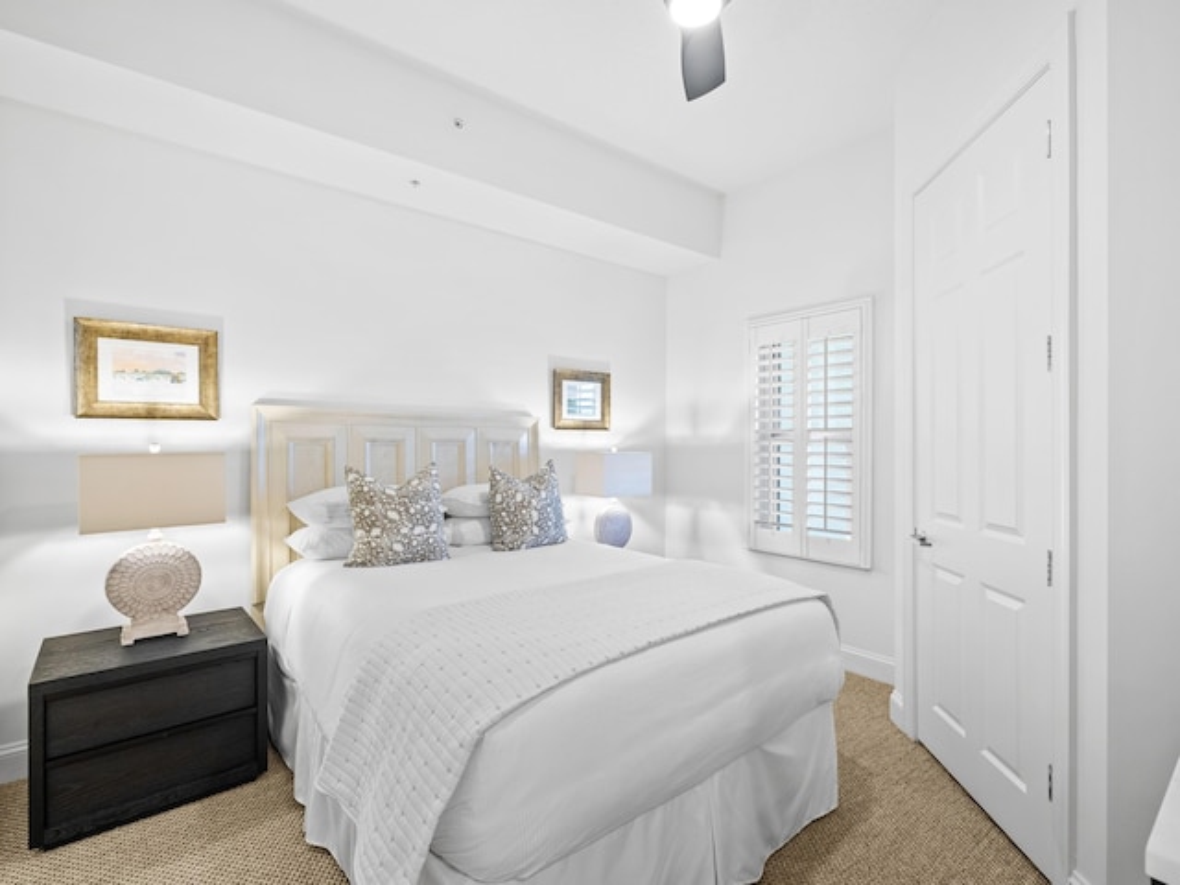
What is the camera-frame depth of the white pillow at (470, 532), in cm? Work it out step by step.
Opposite edges: (445, 530), (490, 531)
Actual size parallel to the image plane ≈ 23.5 cm
Size in the image = √((490 - 445)² + (531 - 530)²) = 45 px
Focal length ≈ 620 px
Distance = focal length · actual size / size in the image = 620 · 23.5 / 45 = 323.8 cm
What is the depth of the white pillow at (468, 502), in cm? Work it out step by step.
Opposite edges: (442, 500), (489, 500)
Actual size parallel to the image plane ≈ 25.1 cm
Size in the image = 489 - 442 = 47 px
Distance = focal length · actual size / size in the image = 620 · 25.1 / 47 = 331.1 cm
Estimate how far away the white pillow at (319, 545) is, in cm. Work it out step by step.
Opposite edges: (285, 540), (352, 545)
Actual size parallel to the image plane ≈ 30.2 cm
Size in the image = √((352 - 285)² + (545 - 540)²) = 67 px
Distance = focal length · actual size / size in the image = 620 · 30.2 / 67 = 279.5 cm
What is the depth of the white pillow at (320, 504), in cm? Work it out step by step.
Opposite edges: (287, 506), (349, 506)
Actual size parallel to the image plane ≈ 29.1 cm
Size in the image = 349 - 287 = 62 px
Distance = focal length · actual size / size in the image = 620 · 29.1 / 62 = 291.0 cm
